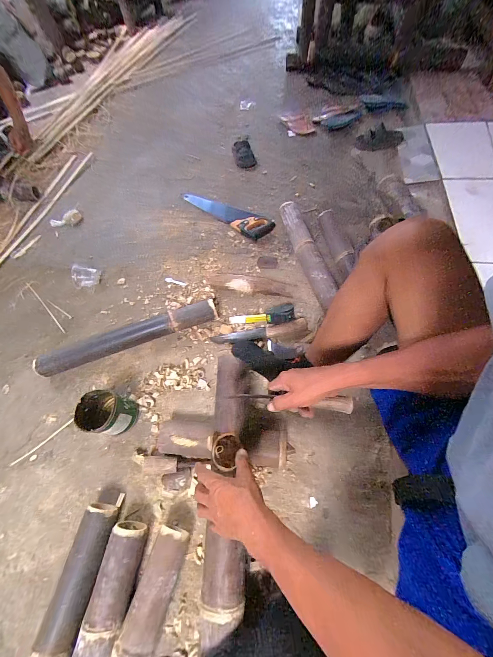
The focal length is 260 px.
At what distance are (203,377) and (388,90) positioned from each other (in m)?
1.40

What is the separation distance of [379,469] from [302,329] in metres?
0.39

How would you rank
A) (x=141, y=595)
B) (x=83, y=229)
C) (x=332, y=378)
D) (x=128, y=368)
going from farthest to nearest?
1. (x=83, y=229)
2. (x=128, y=368)
3. (x=141, y=595)
4. (x=332, y=378)

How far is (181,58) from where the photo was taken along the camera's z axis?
49.41 inches

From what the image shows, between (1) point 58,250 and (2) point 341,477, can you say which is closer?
(2) point 341,477

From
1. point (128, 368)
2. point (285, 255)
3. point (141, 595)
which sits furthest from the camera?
point (285, 255)

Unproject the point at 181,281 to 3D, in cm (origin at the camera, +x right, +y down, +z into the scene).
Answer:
(-22.9, -16.5, 90.1)

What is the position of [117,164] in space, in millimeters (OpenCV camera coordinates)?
(-609, -773, 1204)

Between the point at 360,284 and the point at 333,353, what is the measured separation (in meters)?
0.16

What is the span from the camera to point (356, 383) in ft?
1.31

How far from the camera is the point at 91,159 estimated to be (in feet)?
3.88

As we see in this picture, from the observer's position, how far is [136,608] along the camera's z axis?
459 millimetres

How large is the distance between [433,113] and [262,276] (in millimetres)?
987

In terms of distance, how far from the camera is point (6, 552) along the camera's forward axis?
57.0cm

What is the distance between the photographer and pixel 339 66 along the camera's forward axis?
88.0cm

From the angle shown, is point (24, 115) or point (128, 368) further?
point (24, 115)

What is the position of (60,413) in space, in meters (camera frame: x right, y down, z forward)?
(-0.516, 0.235, 0.711)

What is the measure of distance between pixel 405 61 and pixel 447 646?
1.60m

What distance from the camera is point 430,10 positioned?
2.733 feet

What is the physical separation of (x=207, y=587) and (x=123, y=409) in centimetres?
40.0

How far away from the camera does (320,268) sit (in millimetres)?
797

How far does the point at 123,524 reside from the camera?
555 mm
